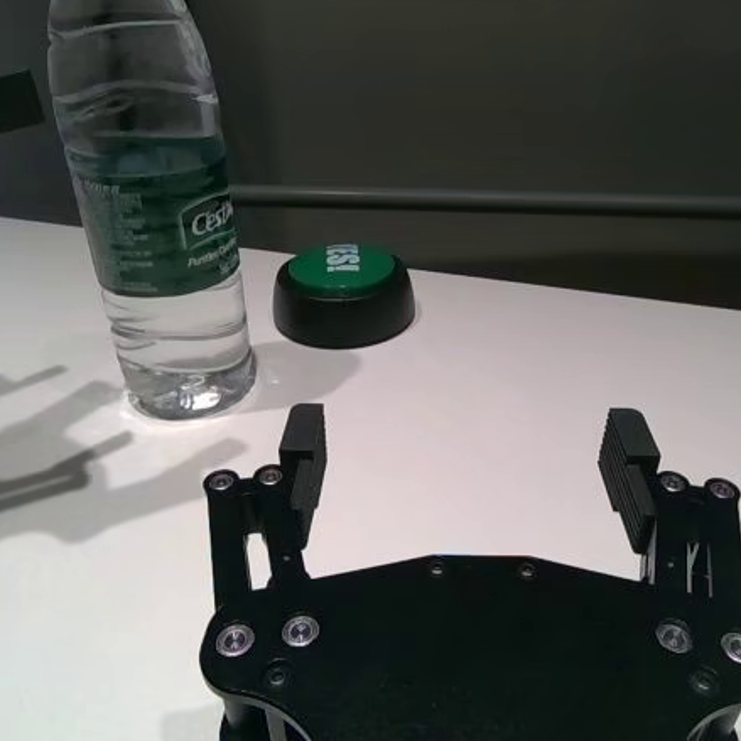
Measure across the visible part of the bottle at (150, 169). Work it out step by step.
Actual size ≈ 6.0 cm
Edge pixels: (74, 189), (225, 151)
Apparent size = sqrt((225 - 74)^2 + (189 - 151)^2) = 156 px
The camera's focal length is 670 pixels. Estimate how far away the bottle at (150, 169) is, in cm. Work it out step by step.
Depth = focal length * actual size / apparent size = 670 * 6.0 / 156 = 25.8 cm
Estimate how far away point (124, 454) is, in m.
0.29
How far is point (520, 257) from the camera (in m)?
0.91
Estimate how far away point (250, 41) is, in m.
0.82
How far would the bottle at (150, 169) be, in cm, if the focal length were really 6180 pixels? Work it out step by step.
Depth = focal length * actual size / apparent size = 6180 * 6.0 / 156 = 237.7 cm
